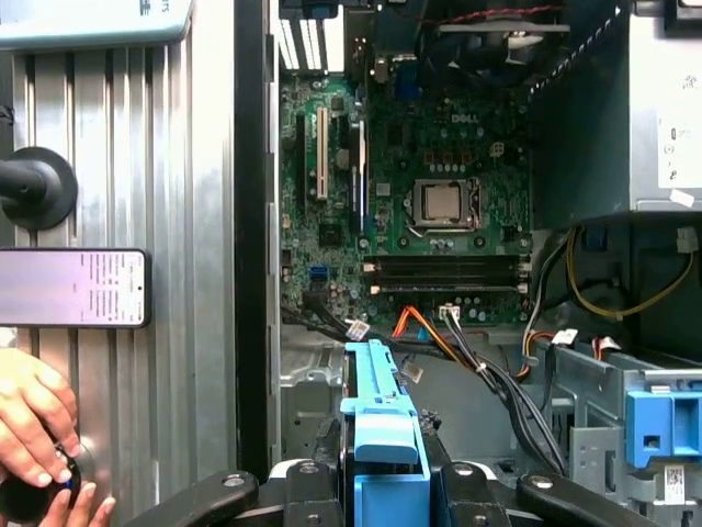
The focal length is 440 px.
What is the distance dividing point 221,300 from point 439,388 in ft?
0.785

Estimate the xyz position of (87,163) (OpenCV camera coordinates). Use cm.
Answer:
(-26.7, -10.6, 43.5)

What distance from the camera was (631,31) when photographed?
284 millimetres

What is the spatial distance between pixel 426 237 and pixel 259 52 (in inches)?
9.02

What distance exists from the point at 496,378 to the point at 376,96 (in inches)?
11.17

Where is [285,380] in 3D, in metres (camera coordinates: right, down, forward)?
(-0.044, 0.075, 0.292)

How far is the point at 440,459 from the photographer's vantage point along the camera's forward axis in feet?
0.421

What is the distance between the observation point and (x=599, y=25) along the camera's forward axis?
314mm

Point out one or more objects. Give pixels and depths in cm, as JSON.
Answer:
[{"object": "motherboard", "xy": [439, 209], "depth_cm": 41.9}, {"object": "phone", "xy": [71, 288], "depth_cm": 42.5}]

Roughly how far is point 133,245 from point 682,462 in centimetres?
48.6

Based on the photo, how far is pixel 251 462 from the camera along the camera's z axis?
0.266 m

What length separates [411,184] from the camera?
423mm

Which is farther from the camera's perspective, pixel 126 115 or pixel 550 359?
pixel 126 115

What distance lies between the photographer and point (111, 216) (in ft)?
1.427

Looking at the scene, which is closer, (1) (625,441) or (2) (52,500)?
(1) (625,441)

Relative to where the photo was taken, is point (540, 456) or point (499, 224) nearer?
point (540, 456)

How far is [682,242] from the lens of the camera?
35.2cm

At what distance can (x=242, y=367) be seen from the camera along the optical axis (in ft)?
0.870
